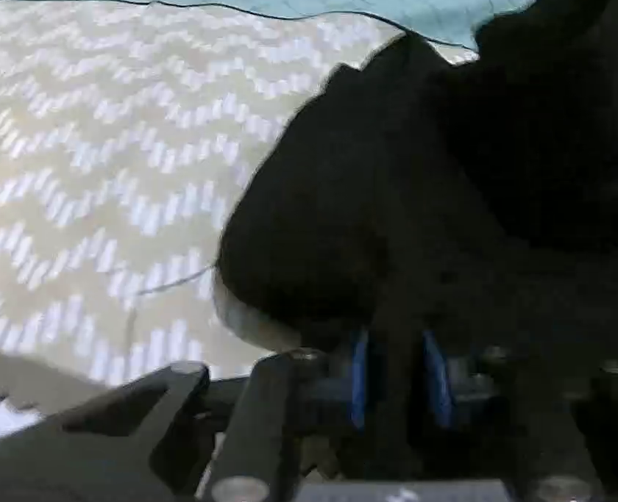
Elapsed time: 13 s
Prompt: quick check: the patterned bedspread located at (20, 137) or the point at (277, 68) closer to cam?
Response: the patterned bedspread located at (20, 137)

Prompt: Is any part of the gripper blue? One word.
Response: Yes

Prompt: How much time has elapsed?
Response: 13 seconds have elapsed.

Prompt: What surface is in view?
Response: It is a beige surface with a white zigzag pattern, possibly a woven mat or fabric.

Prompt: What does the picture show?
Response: A robot gripper with blue-lined fingers is up against a dark, soft-looking object over a beige and white zigzag-patterned surface.

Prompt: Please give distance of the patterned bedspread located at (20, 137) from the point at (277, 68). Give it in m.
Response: about 0.135 meters

